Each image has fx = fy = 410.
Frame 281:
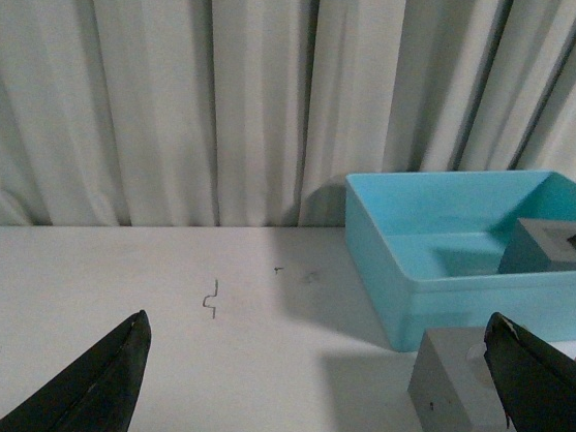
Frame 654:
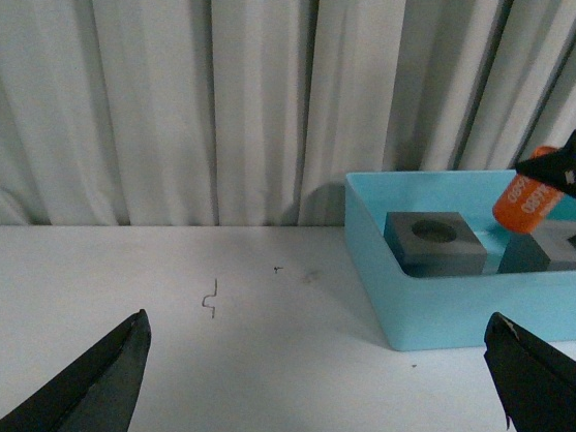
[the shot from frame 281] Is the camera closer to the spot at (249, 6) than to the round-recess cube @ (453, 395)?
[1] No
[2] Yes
1
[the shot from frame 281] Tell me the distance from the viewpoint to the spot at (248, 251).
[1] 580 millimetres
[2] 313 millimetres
1
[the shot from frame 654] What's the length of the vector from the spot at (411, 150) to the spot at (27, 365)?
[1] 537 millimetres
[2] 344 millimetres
1
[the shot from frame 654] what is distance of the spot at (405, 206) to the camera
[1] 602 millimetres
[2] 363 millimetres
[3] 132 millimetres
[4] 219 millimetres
1
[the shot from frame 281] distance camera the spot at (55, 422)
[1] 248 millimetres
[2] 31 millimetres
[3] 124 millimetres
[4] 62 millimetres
4
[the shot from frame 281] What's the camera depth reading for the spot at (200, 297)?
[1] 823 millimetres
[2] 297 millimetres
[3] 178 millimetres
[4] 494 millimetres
4
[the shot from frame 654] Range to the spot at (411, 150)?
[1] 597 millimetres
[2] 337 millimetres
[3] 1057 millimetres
1
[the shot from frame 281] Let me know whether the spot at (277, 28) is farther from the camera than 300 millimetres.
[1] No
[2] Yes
2
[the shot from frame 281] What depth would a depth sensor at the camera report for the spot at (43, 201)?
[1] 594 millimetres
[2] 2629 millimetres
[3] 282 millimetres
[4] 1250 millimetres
1
